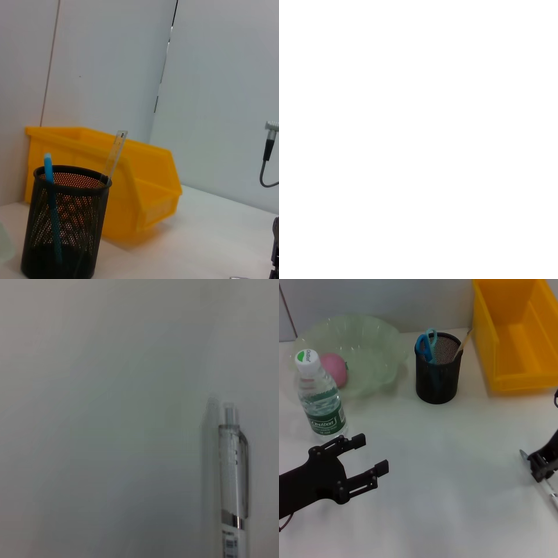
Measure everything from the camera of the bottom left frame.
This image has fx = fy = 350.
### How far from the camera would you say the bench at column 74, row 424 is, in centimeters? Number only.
18.2

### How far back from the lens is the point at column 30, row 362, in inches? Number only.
7.1

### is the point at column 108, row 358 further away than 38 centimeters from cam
no

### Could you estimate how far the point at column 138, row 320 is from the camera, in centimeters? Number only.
18.4

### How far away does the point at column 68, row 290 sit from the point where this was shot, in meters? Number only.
0.181

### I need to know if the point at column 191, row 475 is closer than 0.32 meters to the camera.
yes

